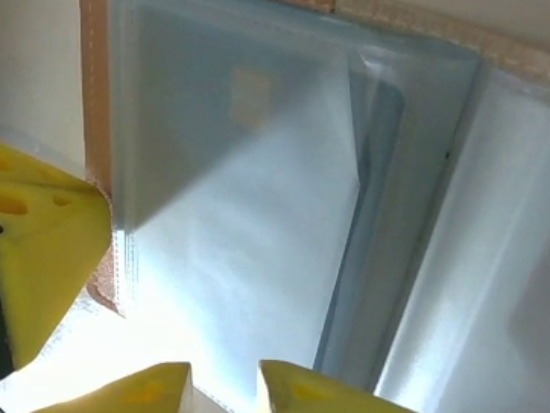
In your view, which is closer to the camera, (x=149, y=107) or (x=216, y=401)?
(x=149, y=107)

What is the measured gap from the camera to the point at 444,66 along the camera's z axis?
89mm

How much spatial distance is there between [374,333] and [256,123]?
0.045 m

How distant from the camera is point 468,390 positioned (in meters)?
0.109

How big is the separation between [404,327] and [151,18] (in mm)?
77

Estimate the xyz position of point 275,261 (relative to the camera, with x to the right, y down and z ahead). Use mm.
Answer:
(0, 11, 120)

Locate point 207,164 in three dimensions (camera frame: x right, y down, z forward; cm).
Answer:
(-1.4, -0.9, 12.1)

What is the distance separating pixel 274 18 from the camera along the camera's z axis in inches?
3.99

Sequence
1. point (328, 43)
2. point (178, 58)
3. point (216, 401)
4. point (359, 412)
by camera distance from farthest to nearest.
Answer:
1. point (216, 401)
2. point (178, 58)
3. point (328, 43)
4. point (359, 412)

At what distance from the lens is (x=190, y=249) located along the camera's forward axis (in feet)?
0.447

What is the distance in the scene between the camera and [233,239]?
0.126 metres

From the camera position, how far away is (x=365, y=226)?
0.105 m

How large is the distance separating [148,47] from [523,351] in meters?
0.088

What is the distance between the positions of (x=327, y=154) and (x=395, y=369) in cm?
4.4

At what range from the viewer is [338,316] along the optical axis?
117mm

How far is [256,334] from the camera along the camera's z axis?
5.34 inches

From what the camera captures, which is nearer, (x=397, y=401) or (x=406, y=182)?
(x=406, y=182)

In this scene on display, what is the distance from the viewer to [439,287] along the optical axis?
103 millimetres

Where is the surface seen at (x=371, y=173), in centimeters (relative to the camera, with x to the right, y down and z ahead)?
(1.6, -0.5, 10.0)

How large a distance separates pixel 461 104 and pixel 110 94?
7.9 centimetres

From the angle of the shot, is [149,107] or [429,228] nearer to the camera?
[429,228]

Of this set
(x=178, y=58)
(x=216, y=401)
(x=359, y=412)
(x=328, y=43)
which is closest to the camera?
(x=359, y=412)

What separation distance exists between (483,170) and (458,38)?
0.020 m
